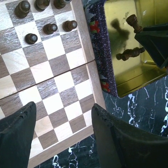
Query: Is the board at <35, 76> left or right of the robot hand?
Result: Left, I think.
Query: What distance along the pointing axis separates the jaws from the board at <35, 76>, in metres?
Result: Around 0.083 m forward.
